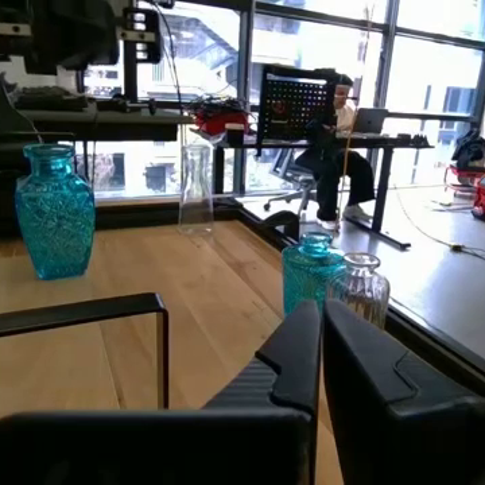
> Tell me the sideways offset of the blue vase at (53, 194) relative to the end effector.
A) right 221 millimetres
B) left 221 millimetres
B) left 221 millimetres
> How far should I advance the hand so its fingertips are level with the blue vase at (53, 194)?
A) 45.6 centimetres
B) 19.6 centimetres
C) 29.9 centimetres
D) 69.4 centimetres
C) 29.9 centimetres
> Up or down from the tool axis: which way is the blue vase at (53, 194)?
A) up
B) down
B) down
